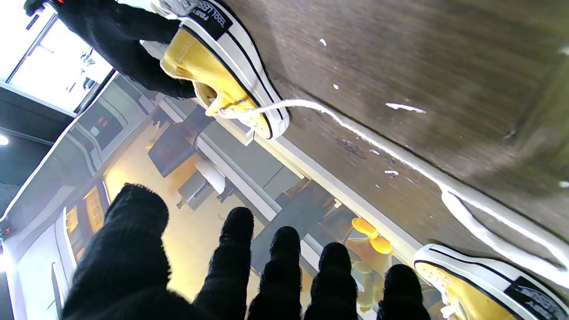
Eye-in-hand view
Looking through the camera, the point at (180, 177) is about 0.717 meters away.
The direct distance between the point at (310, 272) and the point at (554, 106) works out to 0.496 meters.
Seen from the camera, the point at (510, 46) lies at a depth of 0.065 meters.
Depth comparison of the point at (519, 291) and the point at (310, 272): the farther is the point at (310, 272).
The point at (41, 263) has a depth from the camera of 0.845 meters.
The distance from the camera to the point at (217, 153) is 0.698 meters.
